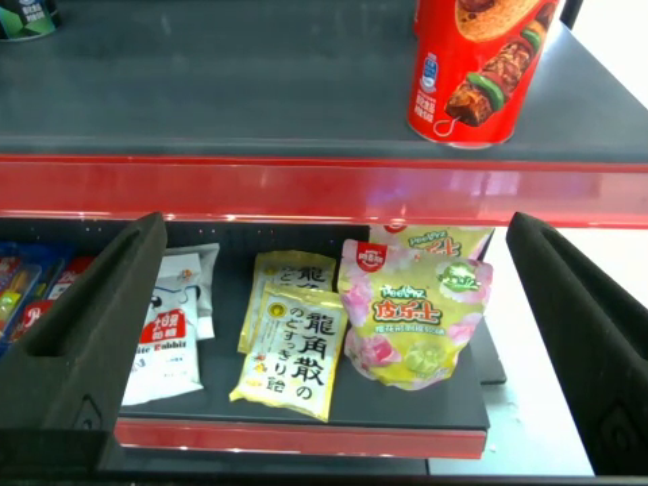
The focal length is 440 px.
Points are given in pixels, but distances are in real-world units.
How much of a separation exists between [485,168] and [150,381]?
1.666 feet

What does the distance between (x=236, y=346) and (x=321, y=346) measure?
4.97 inches

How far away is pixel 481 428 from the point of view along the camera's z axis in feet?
1.967

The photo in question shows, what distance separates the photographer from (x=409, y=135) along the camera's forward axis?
27.1cm

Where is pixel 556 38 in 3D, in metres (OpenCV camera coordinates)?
(0.199, -0.176, 0.392)

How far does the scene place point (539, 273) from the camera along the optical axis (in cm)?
11.1

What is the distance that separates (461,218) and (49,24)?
0.399 meters

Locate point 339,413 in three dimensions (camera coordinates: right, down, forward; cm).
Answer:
(1.8, 22.7, 58.8)

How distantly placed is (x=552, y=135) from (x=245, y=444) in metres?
0.523

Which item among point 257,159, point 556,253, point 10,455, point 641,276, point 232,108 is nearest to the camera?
point 10,455

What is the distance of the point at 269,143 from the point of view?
260 mm

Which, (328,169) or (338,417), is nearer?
(328,169)

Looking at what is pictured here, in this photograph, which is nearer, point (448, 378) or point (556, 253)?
point (556, 253)

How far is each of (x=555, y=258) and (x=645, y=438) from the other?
42 millimetres

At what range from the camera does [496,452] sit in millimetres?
1071

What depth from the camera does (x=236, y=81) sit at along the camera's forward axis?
327mm

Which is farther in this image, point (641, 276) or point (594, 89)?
point (641, 276)

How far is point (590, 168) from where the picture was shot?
275 millimetres

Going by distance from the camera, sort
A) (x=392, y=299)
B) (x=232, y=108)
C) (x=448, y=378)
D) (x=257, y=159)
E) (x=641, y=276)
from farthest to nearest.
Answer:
(x=641, y=276)
(x=448, y=378)
(x=392, y=299)
(x=232, y=108)
(x=257, y=159)

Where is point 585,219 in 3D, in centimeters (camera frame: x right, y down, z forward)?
(16.2, -1.5, 28.6)

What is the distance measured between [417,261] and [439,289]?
4.1cm

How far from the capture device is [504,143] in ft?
0.891

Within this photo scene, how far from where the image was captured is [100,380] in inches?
3.24
